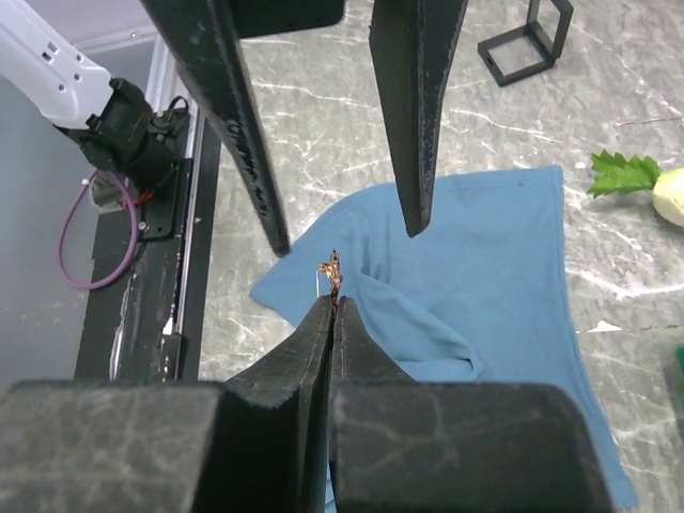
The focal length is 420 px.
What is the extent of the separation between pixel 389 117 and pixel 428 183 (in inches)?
1.09

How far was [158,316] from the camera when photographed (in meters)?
0.49

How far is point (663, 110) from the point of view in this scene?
1.504 ft

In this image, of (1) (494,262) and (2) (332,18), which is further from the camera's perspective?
(1) (494,262)

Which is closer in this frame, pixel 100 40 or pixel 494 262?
pixel 494 262

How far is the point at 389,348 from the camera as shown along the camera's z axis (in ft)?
1.34

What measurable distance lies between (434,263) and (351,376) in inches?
14.83

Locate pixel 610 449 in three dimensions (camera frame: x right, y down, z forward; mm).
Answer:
(223, 167, 356)

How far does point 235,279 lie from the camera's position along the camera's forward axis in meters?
0.49

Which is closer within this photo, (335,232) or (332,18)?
(332,18)

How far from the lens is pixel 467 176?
47.4cm

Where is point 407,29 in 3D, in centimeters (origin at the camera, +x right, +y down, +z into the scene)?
(1.4, -5.7, 10.5)

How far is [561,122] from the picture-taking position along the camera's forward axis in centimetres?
47.8

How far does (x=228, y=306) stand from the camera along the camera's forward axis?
48.1cm

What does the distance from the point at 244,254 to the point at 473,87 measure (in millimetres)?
349

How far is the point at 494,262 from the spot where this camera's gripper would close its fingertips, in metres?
0.32

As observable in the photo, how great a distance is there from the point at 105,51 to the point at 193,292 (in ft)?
1.56

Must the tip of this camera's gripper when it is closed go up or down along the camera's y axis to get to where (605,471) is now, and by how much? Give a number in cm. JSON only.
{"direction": "down", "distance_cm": 16.2}

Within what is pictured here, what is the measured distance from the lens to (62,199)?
0.59 meters

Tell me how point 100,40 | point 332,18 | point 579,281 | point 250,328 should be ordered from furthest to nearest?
1. point 100,40
2. point 250,328
3. point 579,281
4. point 332,18

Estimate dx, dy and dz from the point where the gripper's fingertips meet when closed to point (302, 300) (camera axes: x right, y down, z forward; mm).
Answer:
(-46, 32, 309)

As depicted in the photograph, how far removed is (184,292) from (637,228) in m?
0.50

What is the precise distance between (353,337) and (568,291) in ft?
1.23

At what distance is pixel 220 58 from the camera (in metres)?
0.10

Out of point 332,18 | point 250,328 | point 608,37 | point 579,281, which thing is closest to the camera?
point 332,18

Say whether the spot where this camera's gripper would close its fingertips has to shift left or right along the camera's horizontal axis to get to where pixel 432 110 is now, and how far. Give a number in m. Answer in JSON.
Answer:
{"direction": "right", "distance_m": 0.028}

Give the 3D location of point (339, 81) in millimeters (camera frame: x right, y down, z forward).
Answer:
(-15, -232, 565)
